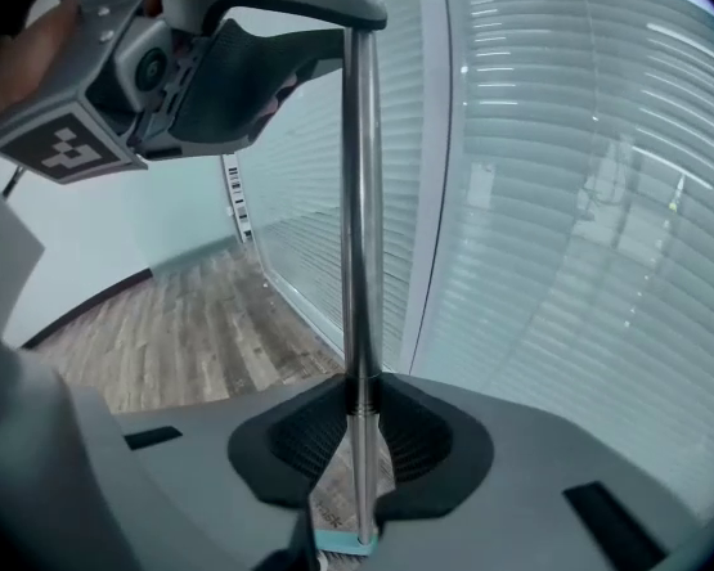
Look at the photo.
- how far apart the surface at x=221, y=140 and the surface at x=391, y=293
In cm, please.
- 39.4 cm.
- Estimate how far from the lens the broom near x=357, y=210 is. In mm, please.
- 88 mm.
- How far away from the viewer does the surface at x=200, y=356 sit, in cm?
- 73.7 cm.
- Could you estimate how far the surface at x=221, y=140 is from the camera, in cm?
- 7.4 cm.
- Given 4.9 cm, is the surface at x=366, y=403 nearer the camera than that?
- No.
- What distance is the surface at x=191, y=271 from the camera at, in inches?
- 54.9 in.
